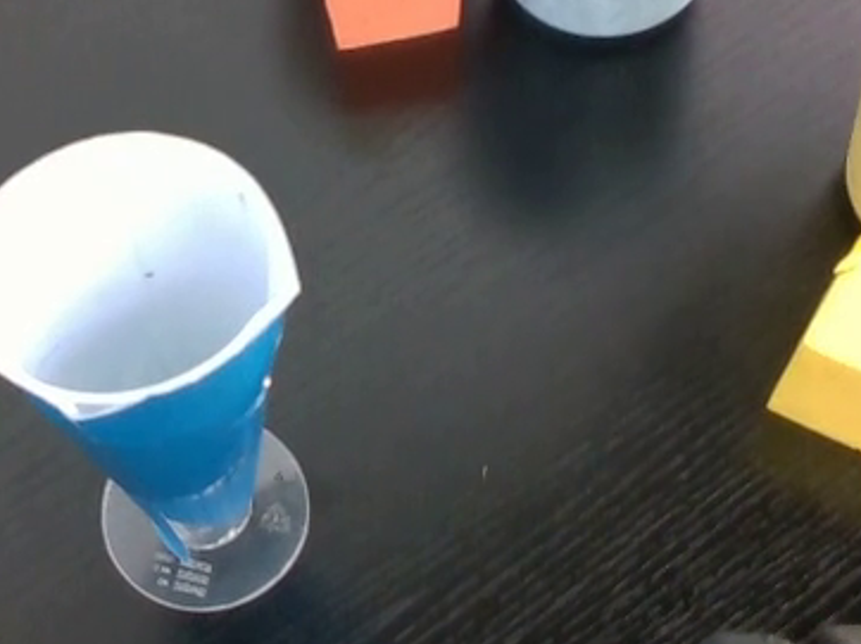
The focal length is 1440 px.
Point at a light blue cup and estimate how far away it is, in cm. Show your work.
Location: (127, 279)
Edges: (66, 431), (298, 280)
Size in the image = √((298 − 66)² + (431 − 280)²) = 277 px
Actual size ≈ 4.8 cm
Depth = focal length × actual size / size in the image = 1440 × 4.8 / 277 = 25.0 cm
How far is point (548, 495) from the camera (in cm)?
35.9
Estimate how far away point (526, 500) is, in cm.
35.9
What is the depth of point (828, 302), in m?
0.335
